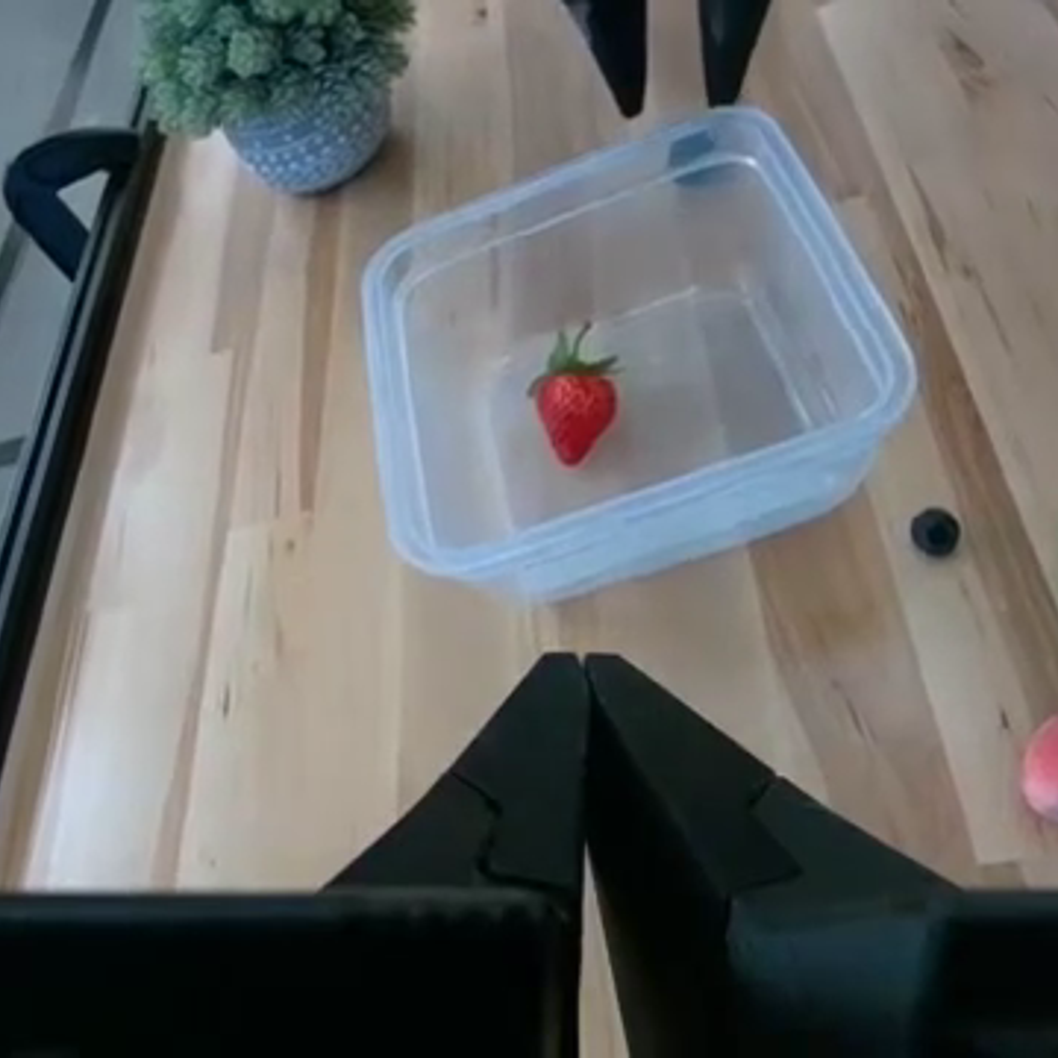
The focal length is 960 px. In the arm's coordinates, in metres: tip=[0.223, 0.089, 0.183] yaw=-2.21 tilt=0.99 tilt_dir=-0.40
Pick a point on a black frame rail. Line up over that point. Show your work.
Black frame rail: at (66, 442)
Where the gripper would land: (790, 982)
Error right in the image ≈ -0.316 m
Error up in the image ≈ 0.267 m
Image right, in the arm's axes = (cos(yaw), sin(yaw)) = (cos(-2.21), sin(-2.21)) = (-0.597, -0.803)
Image up, in the arm's axes = (-sin(yaw), cos(yaw)) = (0.803, -0.597)
Move = error right × image right + error up × image up = -0.316 × (-0.597, -0.803) + 0.267 × (0.803, -0.597) = (0.403, 0.094) m
Goal = tip + move = (0.223, 0.089) + (0.403, 0.094) = (0.626, 0.183) m
Length of the move = √(0.403² + 0.094²) = 0.414 m
Lined up before moving (within 0.02 m)? 0.414 ≥ 0.02, so no
